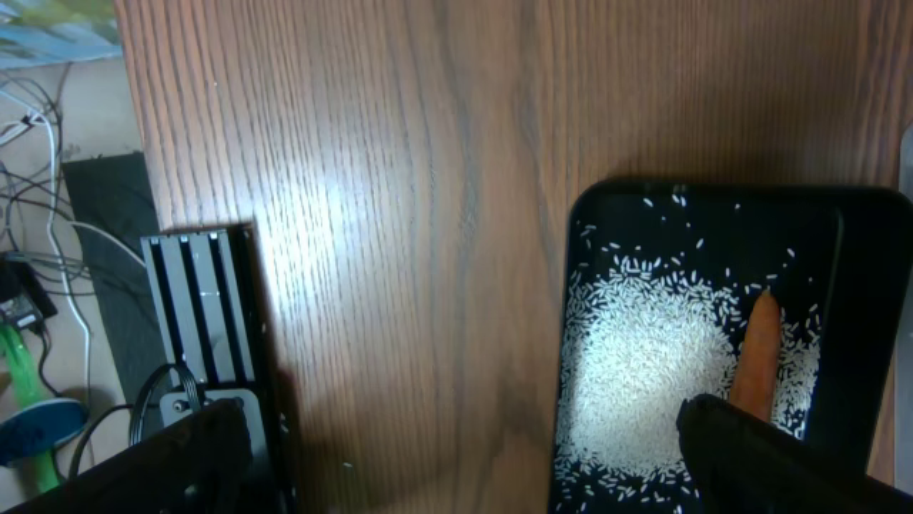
Left/right offset of the black tray at (584, 286) with respect to the end effector? -> Right: 81 millimetres
Is the black mount at (214, 329) right of the gripper or left of it? -> Left
How far forward is the black tray at (584, 286), measured from the fingertips along where the gripper points? -> 192 millimetres
